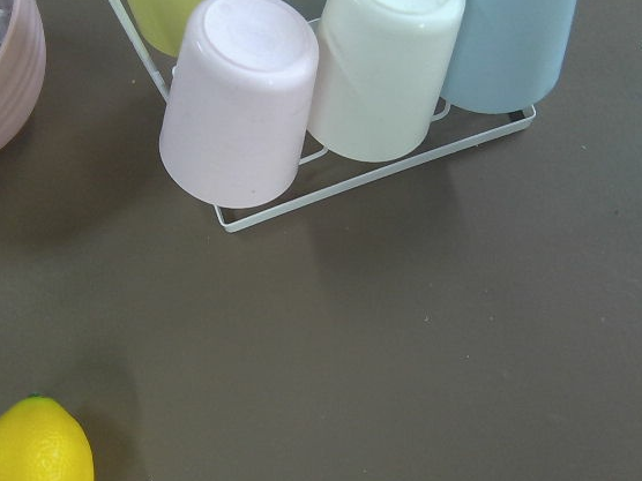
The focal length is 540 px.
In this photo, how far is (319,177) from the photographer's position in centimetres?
38.0

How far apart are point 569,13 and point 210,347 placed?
0.278m

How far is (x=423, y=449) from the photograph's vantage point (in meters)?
0.330

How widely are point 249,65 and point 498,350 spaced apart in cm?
23.6

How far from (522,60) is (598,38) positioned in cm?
18.5

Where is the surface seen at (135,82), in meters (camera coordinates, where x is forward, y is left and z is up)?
(0.409, 0.142, 0.121)

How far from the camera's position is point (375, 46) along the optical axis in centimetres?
23.2

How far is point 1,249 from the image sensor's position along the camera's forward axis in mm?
377

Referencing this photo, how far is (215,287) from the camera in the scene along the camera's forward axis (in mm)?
363

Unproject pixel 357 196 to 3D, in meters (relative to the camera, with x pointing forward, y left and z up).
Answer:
(0.376, -0.025, 0.031)

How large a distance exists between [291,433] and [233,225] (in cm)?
13.9

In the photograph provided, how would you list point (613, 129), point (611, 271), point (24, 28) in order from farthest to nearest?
1. point (613, 129)
2. point (611, 271)
3. point (24, 28)

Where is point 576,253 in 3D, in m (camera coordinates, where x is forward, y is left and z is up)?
(0.358, -0.169, -0.008)

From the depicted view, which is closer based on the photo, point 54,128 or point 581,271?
point 581,271

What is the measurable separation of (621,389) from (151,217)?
0.327 m

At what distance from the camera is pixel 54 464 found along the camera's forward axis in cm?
28.9

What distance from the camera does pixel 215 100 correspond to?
0.227 metres

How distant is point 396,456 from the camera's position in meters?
0.329

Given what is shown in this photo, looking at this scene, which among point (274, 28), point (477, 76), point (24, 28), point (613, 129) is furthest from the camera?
point (613, 129)

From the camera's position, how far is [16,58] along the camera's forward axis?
322 mm

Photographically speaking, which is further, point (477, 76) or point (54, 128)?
point (54, 128)

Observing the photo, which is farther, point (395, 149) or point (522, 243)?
point (522, 243)

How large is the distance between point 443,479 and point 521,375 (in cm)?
8.0
